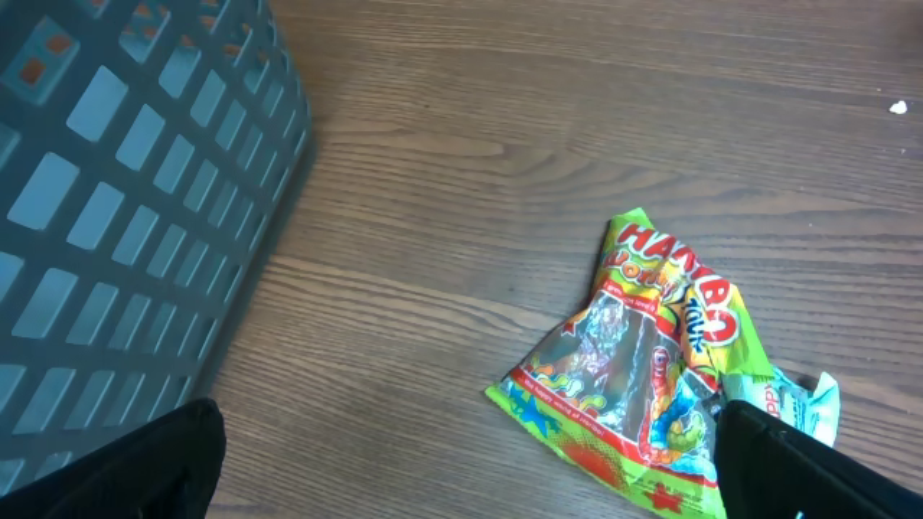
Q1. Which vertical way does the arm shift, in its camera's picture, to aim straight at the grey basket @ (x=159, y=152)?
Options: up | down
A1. up

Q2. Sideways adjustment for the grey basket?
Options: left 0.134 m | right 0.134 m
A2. left 0.134 m

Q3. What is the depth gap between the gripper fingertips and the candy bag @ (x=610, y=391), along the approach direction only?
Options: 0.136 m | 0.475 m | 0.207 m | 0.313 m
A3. 0.136 m

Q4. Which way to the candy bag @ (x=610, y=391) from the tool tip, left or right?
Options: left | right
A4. right

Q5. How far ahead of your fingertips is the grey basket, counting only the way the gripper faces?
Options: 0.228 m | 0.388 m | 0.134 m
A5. 0.134 m

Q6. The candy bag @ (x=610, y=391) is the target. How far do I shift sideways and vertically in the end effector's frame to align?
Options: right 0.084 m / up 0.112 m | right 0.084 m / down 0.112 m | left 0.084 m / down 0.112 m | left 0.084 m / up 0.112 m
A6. right 0.084 m / down 0.112 m

